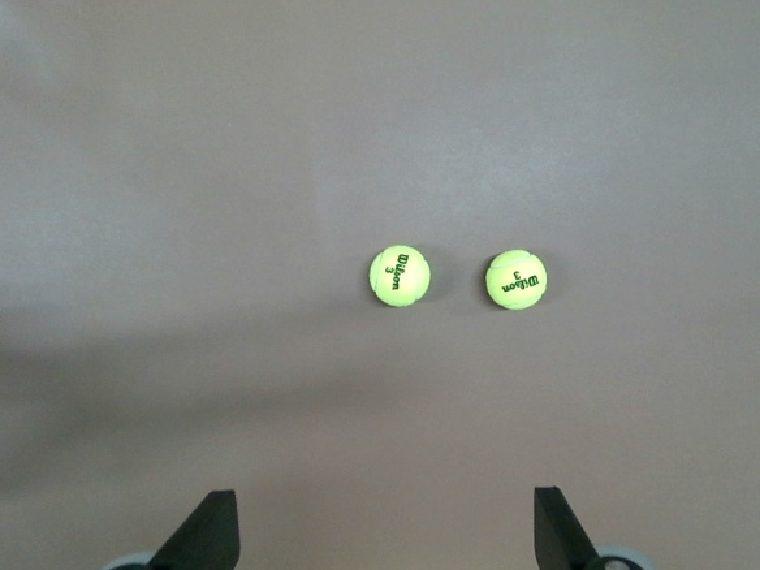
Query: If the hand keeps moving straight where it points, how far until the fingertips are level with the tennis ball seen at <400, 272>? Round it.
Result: 39 cm from the fingertips.
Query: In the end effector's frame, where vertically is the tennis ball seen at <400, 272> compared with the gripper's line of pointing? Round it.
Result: 6 cm up relative to the gripper axis.
